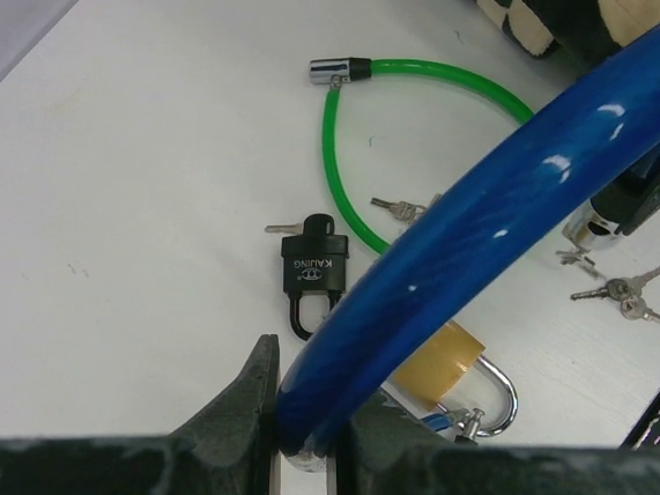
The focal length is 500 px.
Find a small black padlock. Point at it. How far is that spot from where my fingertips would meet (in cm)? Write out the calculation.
Where the fingertips would meet: at (306, 342), depth ≈ 14.9 cm
Small black padlock: at (317, 249), depth ≈ 41.5 cm
Ahead = object depth - fingertip depth = 41.5 - 14.9 = 26.6 cm
Right of the fingertips ≈ 0.6 cm
Down from the fingertips ≈ -4.4 cm
Straight-line distance = √(ahead² + right² + down²) = √(26.6² + 0.6² + (-4.4)²) = 27.0 cm
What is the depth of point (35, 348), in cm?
46.6
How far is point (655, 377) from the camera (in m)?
0.37
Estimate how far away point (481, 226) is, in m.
0.07
